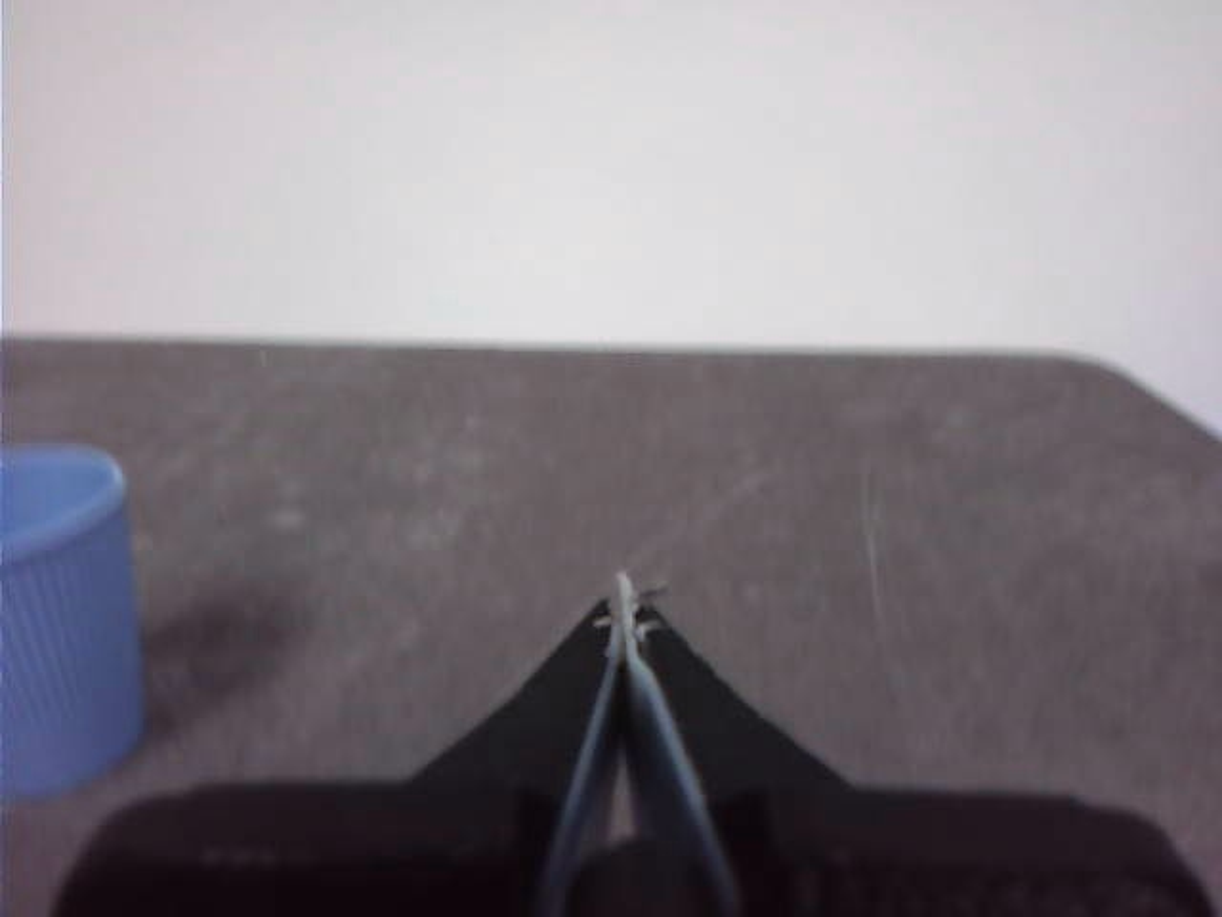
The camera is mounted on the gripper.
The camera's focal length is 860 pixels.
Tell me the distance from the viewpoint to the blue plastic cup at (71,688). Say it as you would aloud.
twenty-eight centimetres
